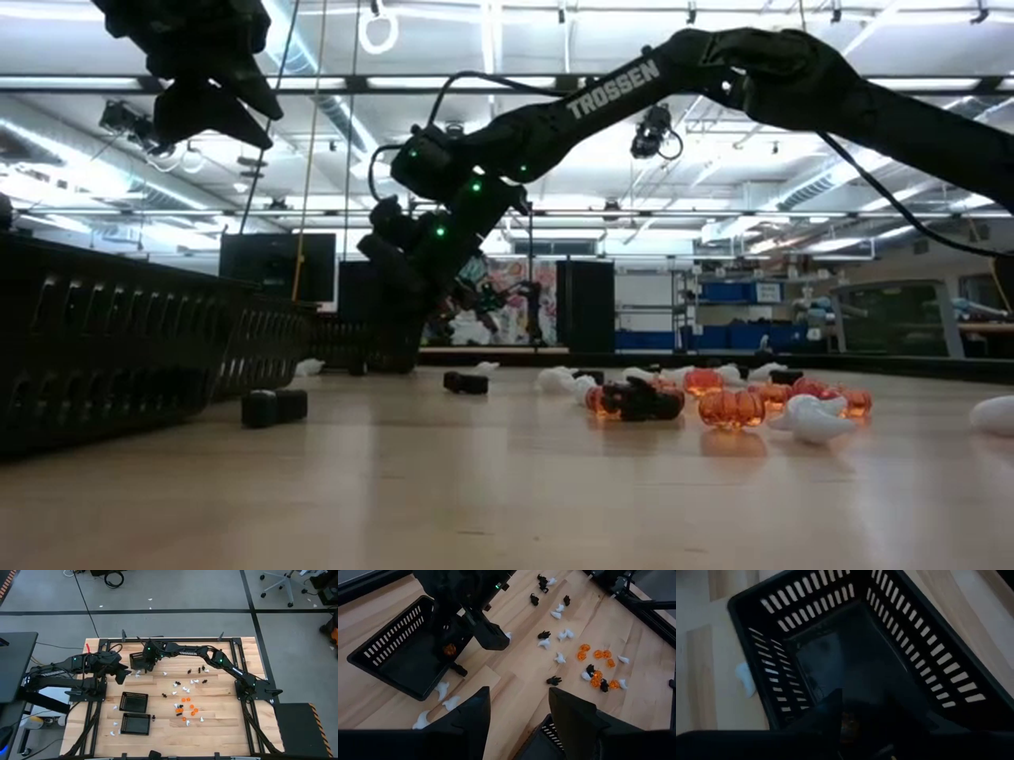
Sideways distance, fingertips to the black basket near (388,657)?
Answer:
21.1 centimetres left
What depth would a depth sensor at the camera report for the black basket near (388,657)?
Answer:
28.3 centimetres
